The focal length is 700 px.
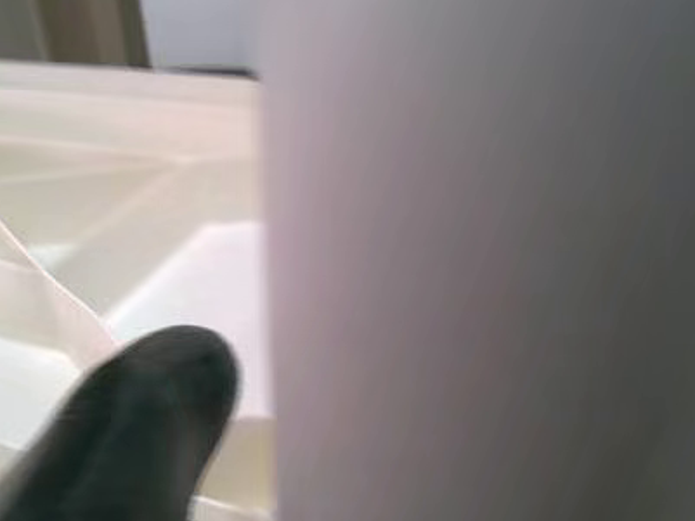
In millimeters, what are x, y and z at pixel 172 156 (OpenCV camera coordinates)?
(-87, -51, 345)

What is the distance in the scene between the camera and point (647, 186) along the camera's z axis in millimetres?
40

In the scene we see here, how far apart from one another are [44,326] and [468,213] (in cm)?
22.2

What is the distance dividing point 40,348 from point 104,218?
0.274 ft

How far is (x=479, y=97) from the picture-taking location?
0.135 ft

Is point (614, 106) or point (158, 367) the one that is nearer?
point (614, 106)

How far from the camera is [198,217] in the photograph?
1.021ft

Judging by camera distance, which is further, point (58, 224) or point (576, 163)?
point (58, 224)

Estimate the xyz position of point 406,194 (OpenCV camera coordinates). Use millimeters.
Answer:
(4, -4, 46)

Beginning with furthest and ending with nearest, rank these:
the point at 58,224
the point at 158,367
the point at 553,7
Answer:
1. the point at 58,224
2. the point at 158,367
3. the point at 553,7

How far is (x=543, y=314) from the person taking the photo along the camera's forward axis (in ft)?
0.146

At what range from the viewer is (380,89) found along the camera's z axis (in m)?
0.045

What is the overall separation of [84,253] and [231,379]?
0.678ft

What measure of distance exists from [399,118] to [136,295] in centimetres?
22.8

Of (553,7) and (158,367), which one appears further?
(158,367)

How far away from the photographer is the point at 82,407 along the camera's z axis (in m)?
0.071

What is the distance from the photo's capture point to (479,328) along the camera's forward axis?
4.6cm

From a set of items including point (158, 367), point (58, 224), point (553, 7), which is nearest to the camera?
point (553, 7)

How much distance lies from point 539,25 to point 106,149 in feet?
1.145

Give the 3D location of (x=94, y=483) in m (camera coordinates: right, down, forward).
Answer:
(-0.023, 0.021, 0.063)

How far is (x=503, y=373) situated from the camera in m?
0.047

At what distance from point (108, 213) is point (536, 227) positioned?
283 millimetres

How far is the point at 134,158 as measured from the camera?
347 mm
